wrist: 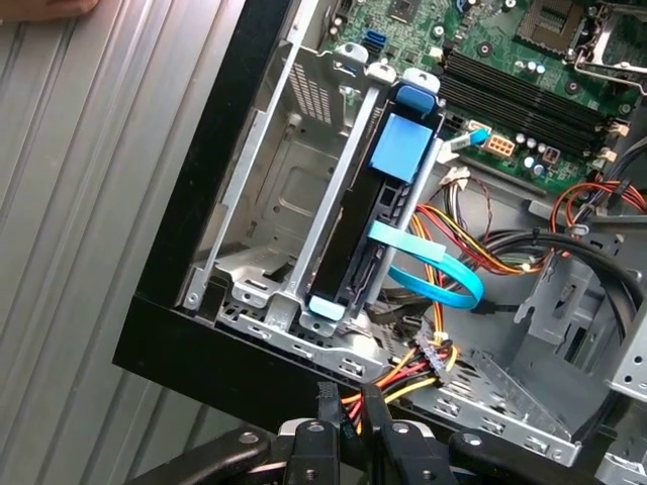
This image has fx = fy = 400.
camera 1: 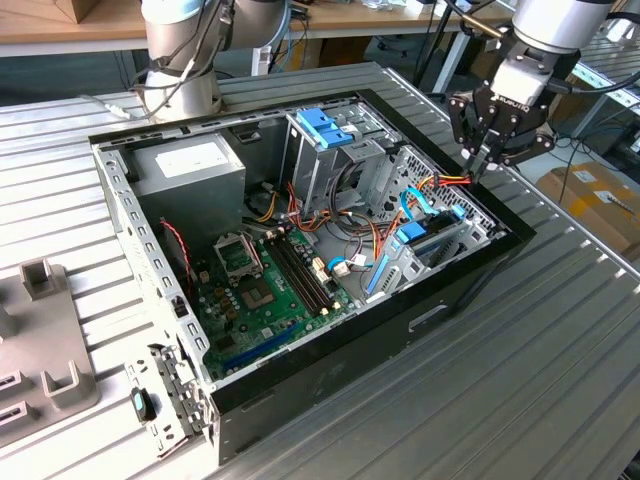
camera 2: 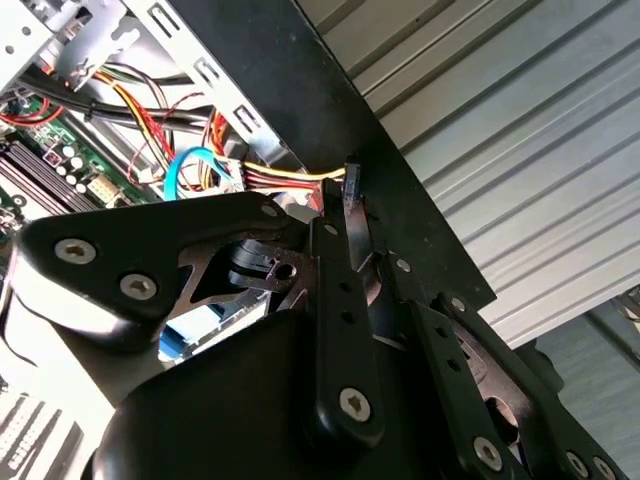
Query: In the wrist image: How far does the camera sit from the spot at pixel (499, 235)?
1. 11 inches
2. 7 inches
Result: 1
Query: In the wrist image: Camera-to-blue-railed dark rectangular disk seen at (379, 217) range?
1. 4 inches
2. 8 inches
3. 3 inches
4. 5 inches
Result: 2
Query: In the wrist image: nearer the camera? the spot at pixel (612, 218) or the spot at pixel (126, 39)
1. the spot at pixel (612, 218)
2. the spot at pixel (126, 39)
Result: 1
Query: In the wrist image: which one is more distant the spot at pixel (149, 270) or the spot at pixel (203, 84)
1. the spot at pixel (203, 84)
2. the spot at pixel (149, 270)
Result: 1
